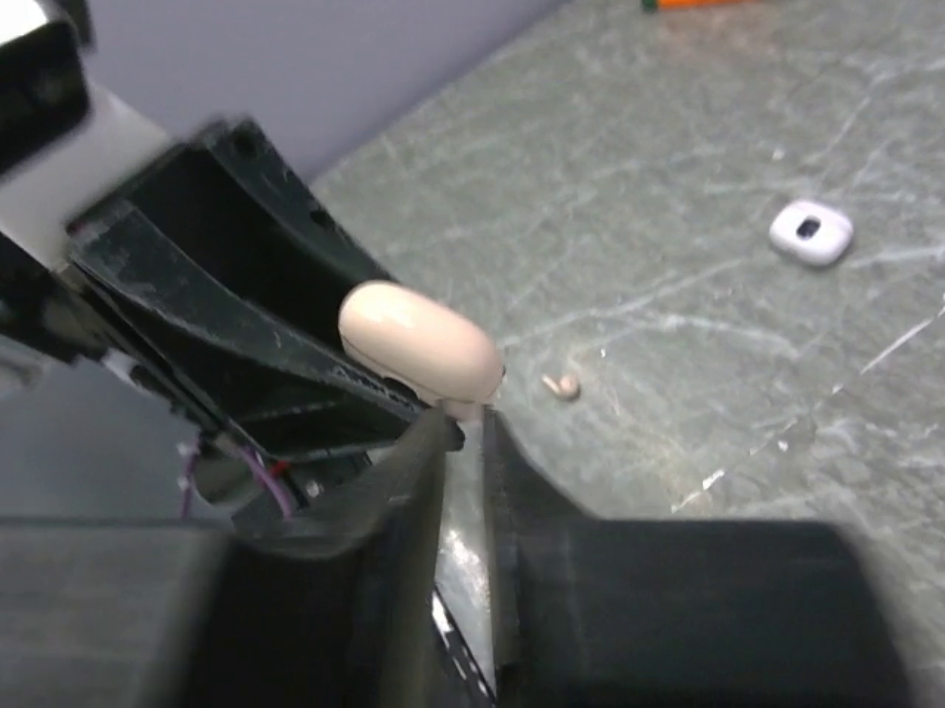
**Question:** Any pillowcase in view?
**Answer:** Nope.

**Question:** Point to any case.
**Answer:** (418, 342)

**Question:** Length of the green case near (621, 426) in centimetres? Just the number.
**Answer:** Green case not visible.

